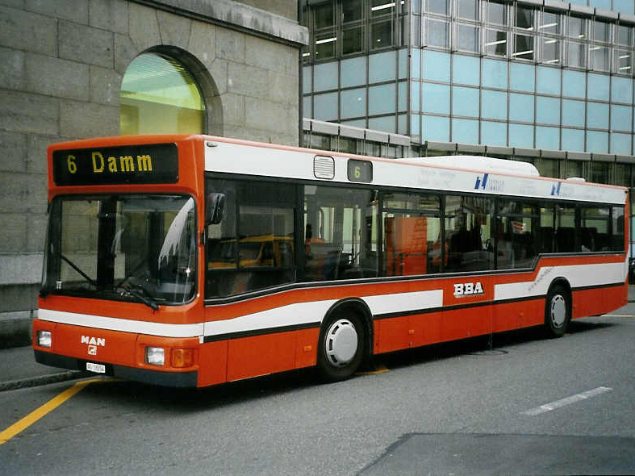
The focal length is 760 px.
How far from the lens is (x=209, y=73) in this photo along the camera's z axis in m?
15.2

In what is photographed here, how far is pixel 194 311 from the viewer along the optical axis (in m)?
7.16

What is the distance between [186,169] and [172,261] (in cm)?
90

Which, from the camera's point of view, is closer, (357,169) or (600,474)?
(600,474)

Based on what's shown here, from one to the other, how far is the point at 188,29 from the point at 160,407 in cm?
925

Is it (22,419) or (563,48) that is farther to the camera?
(563,48)

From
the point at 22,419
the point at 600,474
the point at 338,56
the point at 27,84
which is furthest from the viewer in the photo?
the point at 338,56

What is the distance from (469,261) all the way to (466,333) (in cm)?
104

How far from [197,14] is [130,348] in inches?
368

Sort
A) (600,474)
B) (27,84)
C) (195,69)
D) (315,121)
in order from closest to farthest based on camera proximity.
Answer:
1. (600,474)
2. (27,84)
3. (195,69)
4. (315,121)

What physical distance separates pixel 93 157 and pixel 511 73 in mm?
27693

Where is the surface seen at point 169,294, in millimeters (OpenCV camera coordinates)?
(-1407, 531, 7204)

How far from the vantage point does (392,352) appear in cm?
1153

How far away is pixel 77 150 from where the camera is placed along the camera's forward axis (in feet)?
26.3

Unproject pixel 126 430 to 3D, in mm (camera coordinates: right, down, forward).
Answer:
(-1695, 1707, 6748)

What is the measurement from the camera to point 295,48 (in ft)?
56.7

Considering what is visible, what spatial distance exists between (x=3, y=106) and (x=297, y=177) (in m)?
6.02

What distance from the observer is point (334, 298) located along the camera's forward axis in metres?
8.82

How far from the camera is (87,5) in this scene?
43.0 feet

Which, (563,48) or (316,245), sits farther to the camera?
(563,48)

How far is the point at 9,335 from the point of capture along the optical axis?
10.6 m

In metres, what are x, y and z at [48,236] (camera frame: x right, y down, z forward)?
(-2.85, -0.01, 8.10)

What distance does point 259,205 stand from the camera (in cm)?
796
